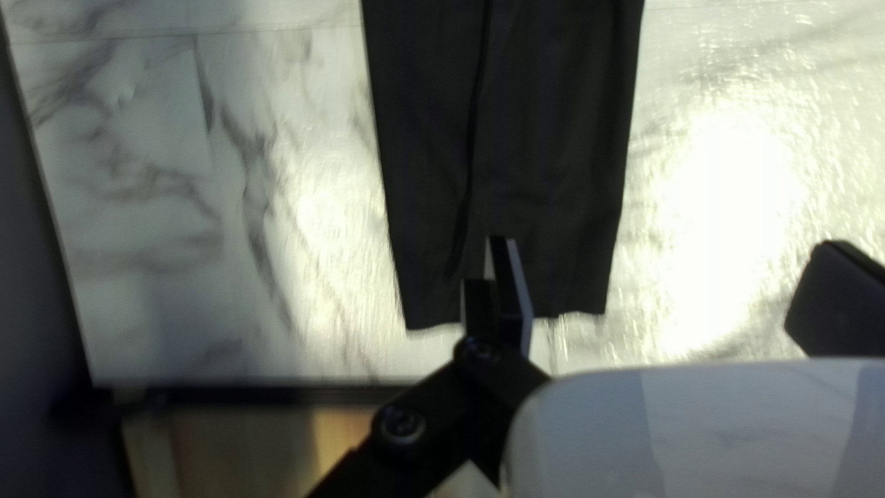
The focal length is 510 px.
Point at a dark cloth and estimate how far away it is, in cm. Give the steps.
Position in the image: (502, 75)
Edges: (381, 164), (624, 164)
Apparent size = 624 - 381 = 243 px
Real size: about 19.9 cm
Depth = focal length * real size / apparent size = 510 * 19.9 / 243 = 41.8 cm
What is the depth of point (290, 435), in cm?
51.9
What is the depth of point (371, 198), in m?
0.437
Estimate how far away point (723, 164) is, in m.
0.410
